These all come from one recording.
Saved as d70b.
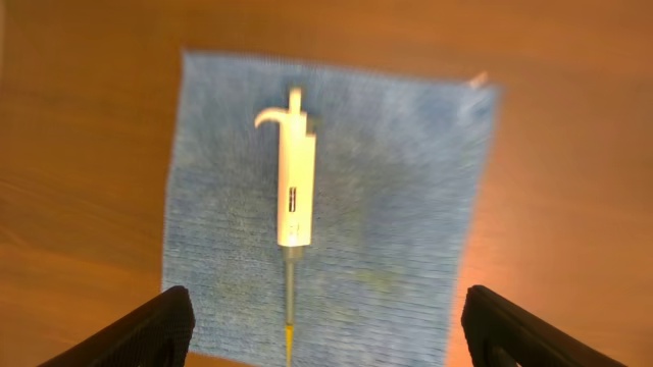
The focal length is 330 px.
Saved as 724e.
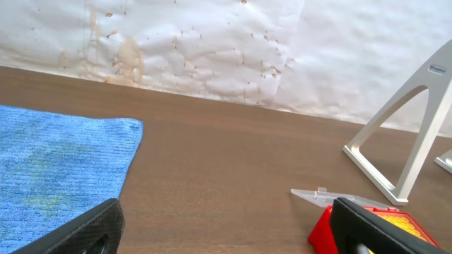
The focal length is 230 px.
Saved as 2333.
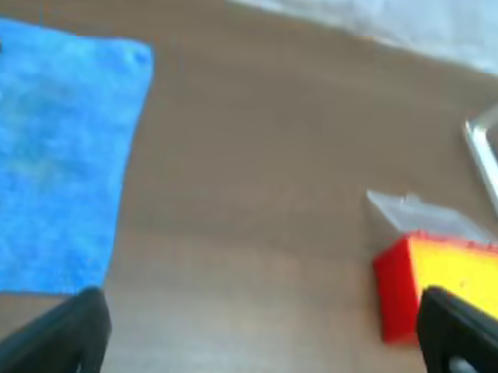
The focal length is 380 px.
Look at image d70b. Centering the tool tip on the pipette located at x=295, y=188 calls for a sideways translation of 32 mm to the left.
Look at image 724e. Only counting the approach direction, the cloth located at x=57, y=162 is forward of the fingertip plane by 173 mm.
